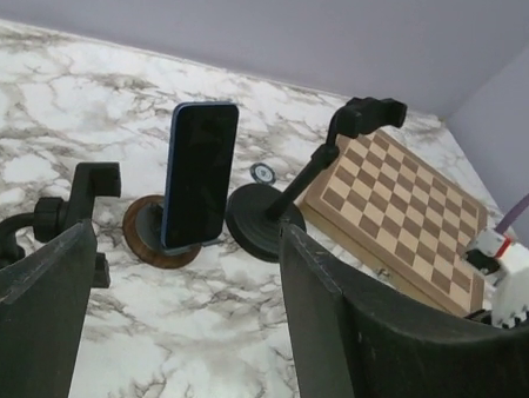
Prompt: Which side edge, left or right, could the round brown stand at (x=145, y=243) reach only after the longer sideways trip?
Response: right

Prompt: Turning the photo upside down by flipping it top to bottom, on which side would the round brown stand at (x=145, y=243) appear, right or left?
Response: left

